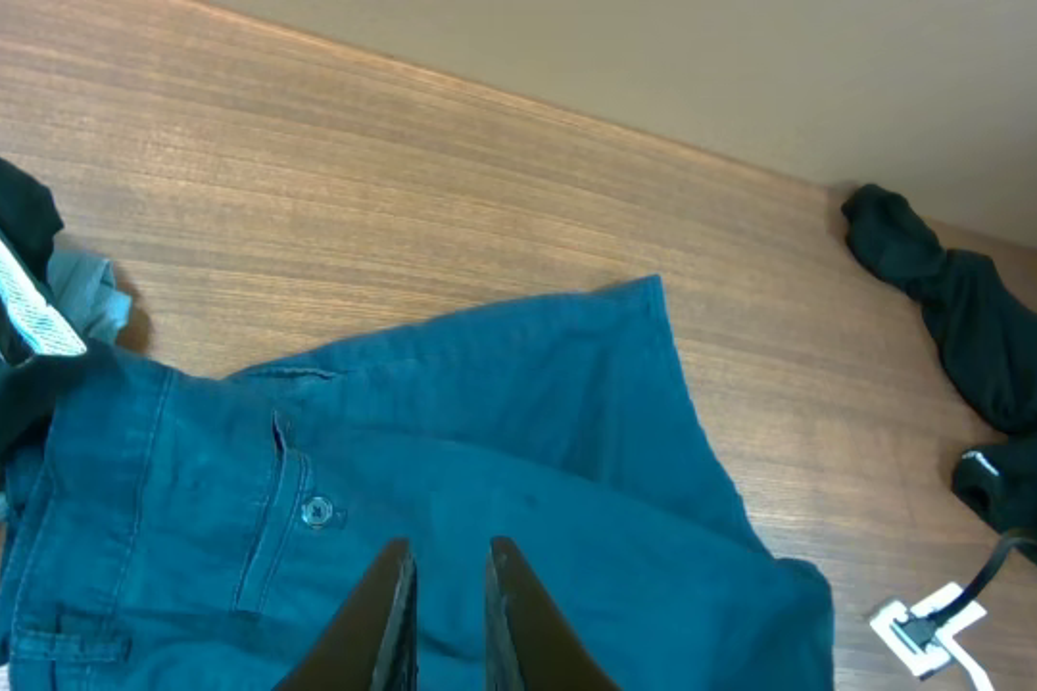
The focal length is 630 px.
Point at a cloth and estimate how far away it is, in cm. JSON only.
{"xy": [214, 496], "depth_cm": 31.7}
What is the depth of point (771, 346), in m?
0.561
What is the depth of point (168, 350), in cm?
37.8
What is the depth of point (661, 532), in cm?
40.8
